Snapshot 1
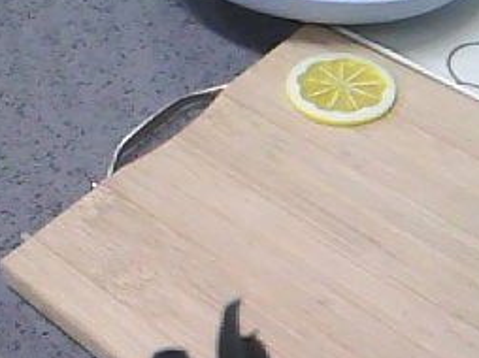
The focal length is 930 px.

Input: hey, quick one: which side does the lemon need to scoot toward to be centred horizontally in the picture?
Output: left
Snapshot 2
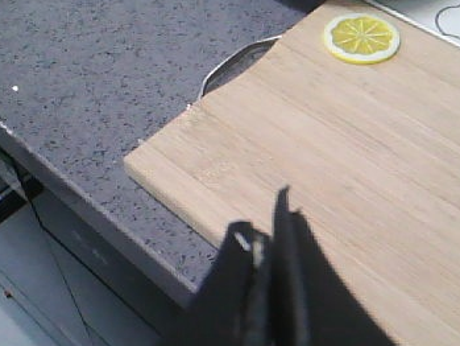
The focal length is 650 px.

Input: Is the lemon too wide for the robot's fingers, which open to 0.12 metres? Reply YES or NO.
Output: NO
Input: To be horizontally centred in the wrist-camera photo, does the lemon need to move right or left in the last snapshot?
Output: left
